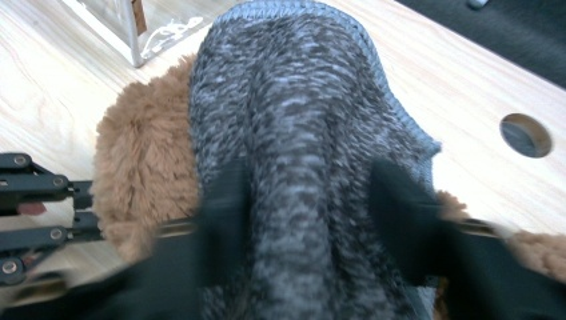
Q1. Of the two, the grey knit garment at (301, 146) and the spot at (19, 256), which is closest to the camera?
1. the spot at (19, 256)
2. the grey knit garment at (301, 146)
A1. 2

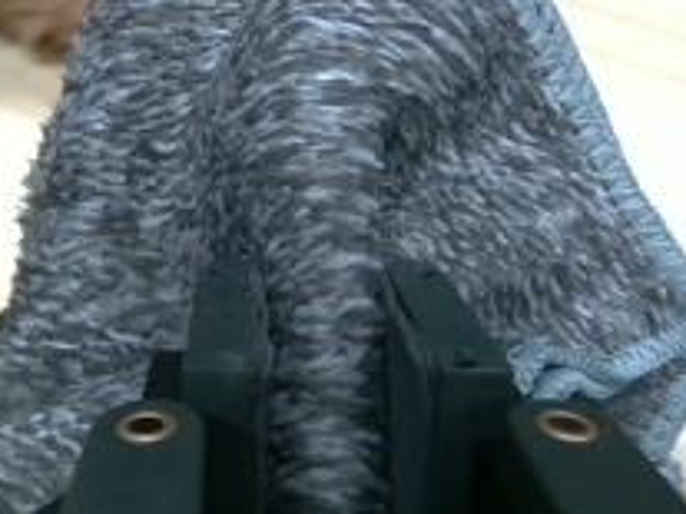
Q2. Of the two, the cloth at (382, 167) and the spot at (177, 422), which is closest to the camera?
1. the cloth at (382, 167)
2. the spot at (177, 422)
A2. 2

